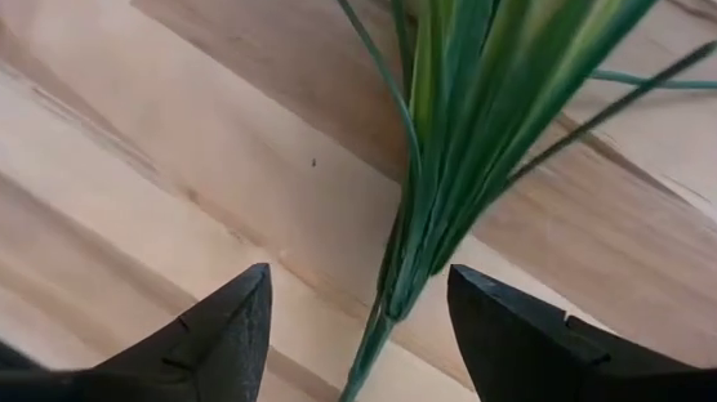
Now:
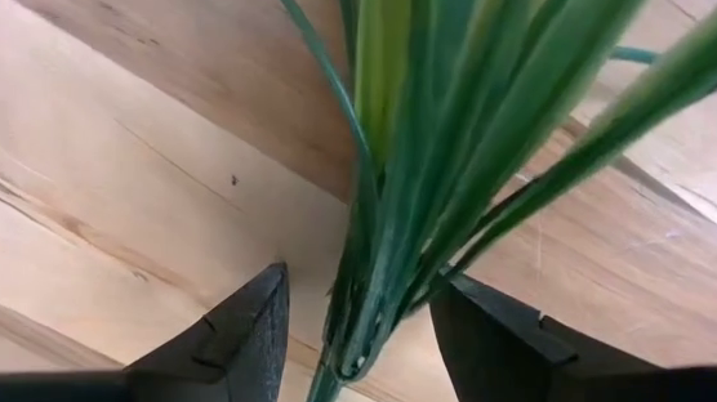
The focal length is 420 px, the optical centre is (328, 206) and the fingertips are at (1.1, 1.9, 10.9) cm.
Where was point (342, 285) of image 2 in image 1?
[391, 246]
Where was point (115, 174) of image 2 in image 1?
[228, 158]
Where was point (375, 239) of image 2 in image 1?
[413, 219]
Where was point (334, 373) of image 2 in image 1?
[384, 315]
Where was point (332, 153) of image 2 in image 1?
[390, 145]
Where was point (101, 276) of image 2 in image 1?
[205, 235]
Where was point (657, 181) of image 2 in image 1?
[644, 171]
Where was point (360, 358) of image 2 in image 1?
[403, 306]
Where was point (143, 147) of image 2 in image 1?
[251, 139]
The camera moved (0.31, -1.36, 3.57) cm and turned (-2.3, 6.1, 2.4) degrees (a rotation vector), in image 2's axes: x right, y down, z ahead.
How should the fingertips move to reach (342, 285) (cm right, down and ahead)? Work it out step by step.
Match in image 1: (391, 246)
Lens distortion: small
With the camera's turn undone = (391, 246) rotated by (2.3, -6.1, -2.4) degrees = (347, 227)
Disparity in y = 227 − 285 = -58 px
Pixels from centre = 227 − 206 = 21 px
Depth = (focal length × move down − pixels from centre × move ahead) / disparity = (420 × (-1.36) − 21 × 3.57) / (-58) = (-571.2 − 74.97) / (-58) = -646.17 / (-58) = 11.1 cm
Right of the camera = (x − centre x) × depth / focal length = (342 − 328) × 11.1 / 420 = 0.4 cm
Down from the camera = (y − centre y) × depth / focal length = (285 − 206) × 11.1 / 420 = 2.1 cm
From the fingertips = (right, down, depth) − fingertips = (0.4, 2.1, 11.1) − (1.1, 1.9, 10.9) = (-0.7, 0.2, 0.2) cm
Would closing now pinch that exact spot? yes
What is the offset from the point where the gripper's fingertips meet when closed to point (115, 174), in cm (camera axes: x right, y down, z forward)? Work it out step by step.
Match in image 1: (228, 158)
Lens distortion: small
With the camera's turn undone = (228, 158) rotated by (2.3, -6.1, -2.4) degrees = (176, 144)
Disparity in x = 176 − 115 = 61 px
Pixels from centre = 176 − 328 = -152 px
Depth = (focal length × move right − pixels from centre × move ahead) / disparity = (420 × 0.31 − (-152) × 3.57) / 61 = (130.2 − (-542.64)) / 61 = 672.84 / 61 = 11.0 cm
Right of the camera = (x − centre x) × depth / focal length = (115 − 328) × 11.0 / 420 = -5.6 cm
Down from the camera = (y − centre y) × depth / focal length = (174 − 206) × 11.0 / 420 = -0.8 cm
From the fingertips = (right, down, depth) − fingertips = (-5.6, -0.8, 11.0) − (1.1, 1.9, 10.9) = (-6.7, -2.7, 0.1) cm
Would closing now pinch that exact spot? no
